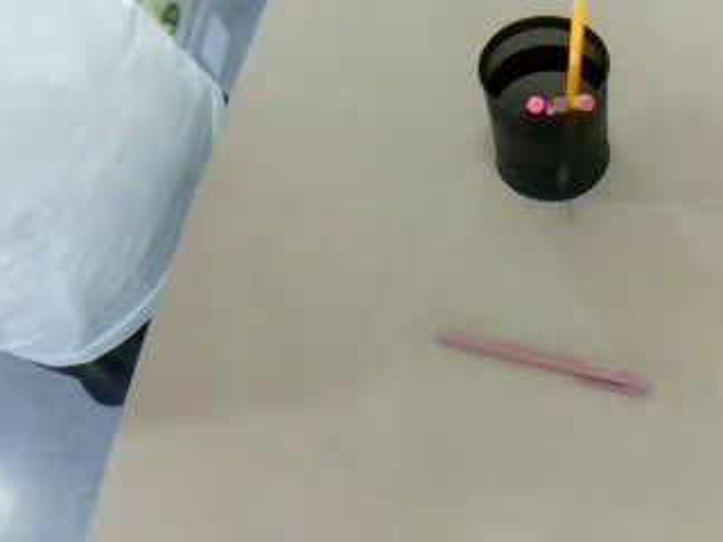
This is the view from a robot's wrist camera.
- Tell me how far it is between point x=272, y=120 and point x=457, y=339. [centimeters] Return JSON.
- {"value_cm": 25.1}
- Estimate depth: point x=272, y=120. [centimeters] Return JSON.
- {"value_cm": 66.1}
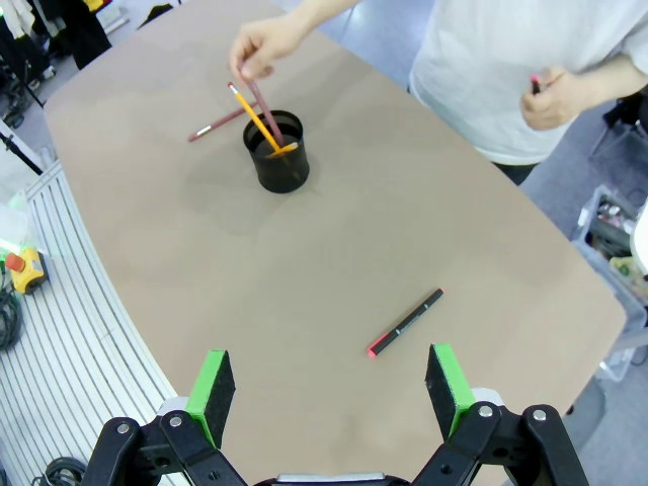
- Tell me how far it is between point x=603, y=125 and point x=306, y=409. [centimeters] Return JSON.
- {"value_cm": 237.6}
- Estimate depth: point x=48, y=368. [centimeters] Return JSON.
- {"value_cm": 60.5}
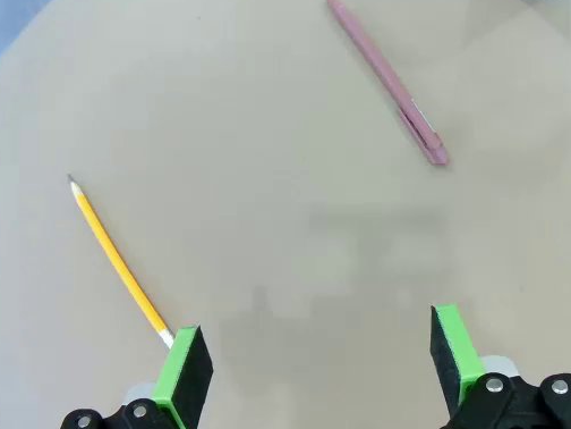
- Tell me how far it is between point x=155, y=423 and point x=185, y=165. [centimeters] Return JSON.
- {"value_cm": 20.9}
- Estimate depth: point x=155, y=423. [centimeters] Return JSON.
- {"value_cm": 9.0}
